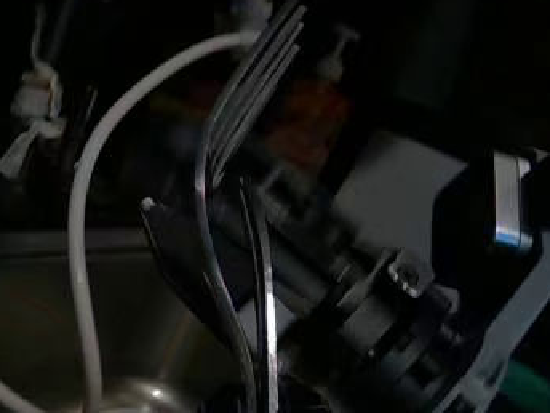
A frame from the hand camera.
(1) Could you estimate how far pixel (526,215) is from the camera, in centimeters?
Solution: The depth is 16.7 centimeters.
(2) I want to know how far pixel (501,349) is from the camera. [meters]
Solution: The depth is 0.155 meters.
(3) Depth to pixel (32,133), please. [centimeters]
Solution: Close to 51.4 centimeters.
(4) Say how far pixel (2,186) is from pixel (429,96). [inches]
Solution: Roughly 22.6 inches.
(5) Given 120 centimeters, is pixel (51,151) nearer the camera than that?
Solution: yes
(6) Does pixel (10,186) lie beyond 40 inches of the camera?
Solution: no
